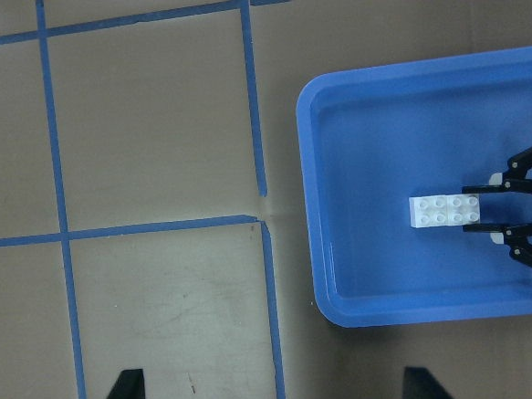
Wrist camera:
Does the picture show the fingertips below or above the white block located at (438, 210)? Below
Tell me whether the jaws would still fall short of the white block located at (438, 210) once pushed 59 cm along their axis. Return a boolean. False
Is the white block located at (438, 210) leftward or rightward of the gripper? right
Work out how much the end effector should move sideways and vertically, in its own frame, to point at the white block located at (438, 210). Right 18.6 cm, up 3.7 cm
